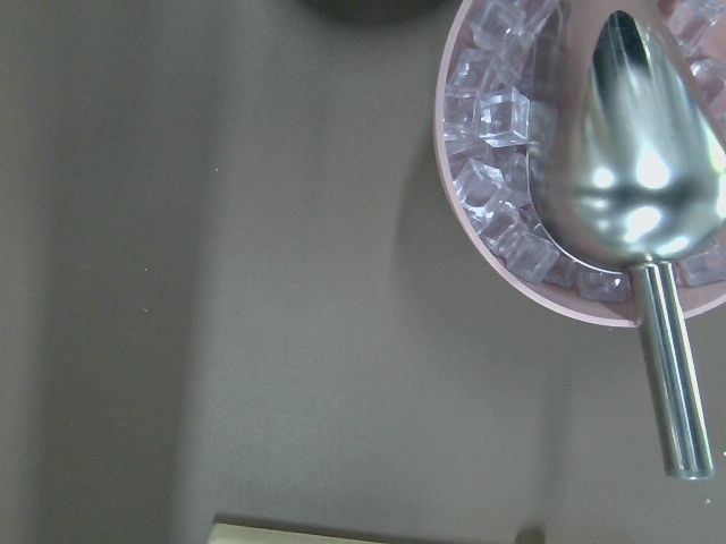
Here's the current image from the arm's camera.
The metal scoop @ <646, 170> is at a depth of 0.236 metres.
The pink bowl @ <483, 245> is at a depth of 0.244 metres.
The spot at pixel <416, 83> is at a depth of 0.325 metres.
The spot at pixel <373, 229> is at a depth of 0.334 metres.
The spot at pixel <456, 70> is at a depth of 0.258 metres.
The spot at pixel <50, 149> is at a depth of 0.309 metres.
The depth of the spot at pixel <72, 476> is 0.334 metres.
